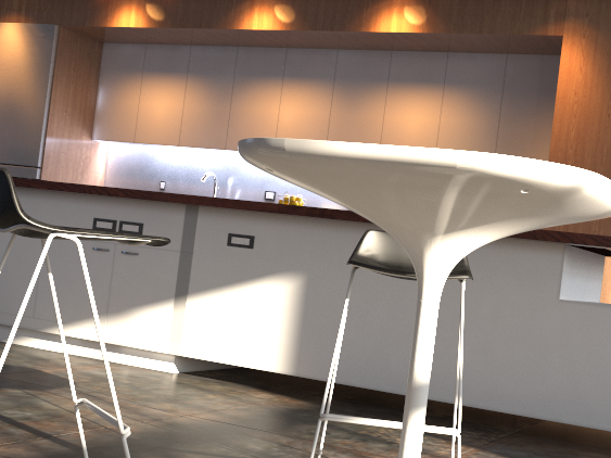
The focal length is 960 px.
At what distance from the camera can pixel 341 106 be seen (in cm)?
791

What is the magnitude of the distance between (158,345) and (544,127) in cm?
341

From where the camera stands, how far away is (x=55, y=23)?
8709 millimetres

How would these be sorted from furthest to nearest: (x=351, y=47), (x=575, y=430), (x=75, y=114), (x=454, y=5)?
(x=75, y=114) > (x=351, y=47) > (x=454, y=5) > (x=575, y=430)

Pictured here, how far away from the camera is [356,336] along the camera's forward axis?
186 inches

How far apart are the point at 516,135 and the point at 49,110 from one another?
4078mm

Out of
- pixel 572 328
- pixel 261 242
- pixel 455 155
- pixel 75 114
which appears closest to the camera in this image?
pixel 455 155

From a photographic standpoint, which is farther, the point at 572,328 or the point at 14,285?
the point at 14,285

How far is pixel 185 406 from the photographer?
14.0 feet

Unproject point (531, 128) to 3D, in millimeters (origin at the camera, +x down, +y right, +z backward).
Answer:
(-758, 1692, -7110)

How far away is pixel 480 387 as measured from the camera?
440cm

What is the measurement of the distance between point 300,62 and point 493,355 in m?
4.33

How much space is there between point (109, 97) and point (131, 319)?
13.6 feet

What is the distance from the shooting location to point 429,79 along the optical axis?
7.55 m

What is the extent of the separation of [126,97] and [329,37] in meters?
2.28

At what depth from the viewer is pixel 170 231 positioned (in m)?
5.32

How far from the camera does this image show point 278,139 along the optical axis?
1960 millimetres

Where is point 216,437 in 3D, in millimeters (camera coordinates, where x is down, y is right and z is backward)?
(783, -329, -3640)

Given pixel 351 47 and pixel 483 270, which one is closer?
pixel 483 270

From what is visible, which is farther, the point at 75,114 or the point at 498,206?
the point at 75,114

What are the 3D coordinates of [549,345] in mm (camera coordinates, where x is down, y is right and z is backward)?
(529, 1105, -4257)

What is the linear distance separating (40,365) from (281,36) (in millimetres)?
3710

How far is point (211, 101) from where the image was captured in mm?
8532
